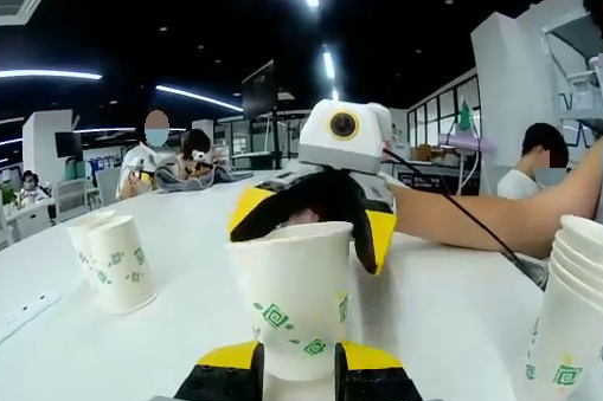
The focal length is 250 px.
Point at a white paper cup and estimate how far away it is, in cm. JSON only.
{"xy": [290, 271], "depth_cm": 10.8}
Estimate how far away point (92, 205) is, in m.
2.051
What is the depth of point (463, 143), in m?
2.153
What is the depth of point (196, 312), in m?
0.195
